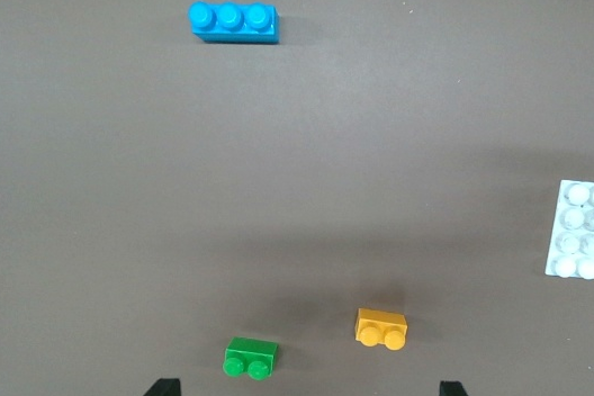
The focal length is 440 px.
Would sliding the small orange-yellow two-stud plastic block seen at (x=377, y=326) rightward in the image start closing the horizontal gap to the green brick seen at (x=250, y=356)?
no
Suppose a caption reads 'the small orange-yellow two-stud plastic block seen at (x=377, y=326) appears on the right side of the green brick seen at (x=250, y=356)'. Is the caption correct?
yes
